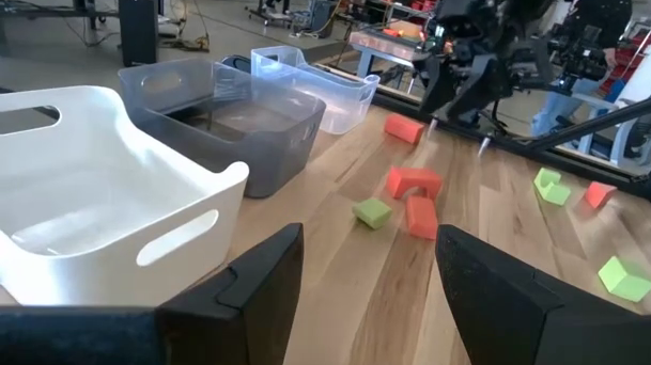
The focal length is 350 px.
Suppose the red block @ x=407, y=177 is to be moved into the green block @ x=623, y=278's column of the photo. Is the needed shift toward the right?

Yes.

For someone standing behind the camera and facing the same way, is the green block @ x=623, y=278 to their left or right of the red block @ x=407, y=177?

Right.

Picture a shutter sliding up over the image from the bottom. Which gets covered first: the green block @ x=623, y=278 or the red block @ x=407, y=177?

The green block.

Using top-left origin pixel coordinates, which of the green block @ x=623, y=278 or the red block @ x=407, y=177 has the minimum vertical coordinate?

The red block.

